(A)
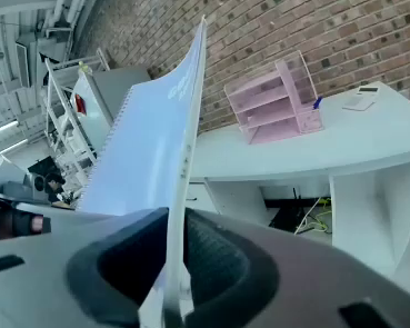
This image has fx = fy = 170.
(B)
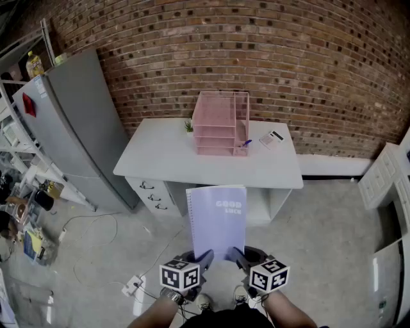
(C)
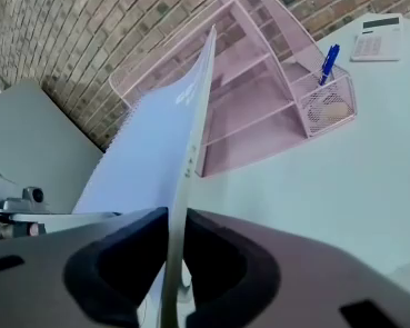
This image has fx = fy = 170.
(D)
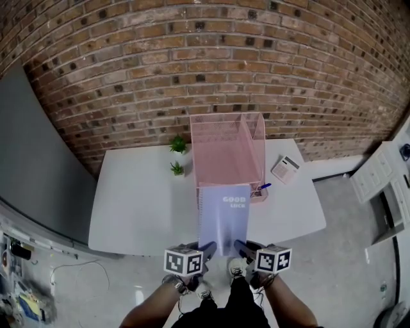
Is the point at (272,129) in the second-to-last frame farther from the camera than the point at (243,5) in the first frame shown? no
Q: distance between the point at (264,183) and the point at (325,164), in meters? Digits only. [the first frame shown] 0.790
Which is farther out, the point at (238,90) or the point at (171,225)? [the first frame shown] point at (238,90)
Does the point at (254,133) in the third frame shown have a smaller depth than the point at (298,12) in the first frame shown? yes
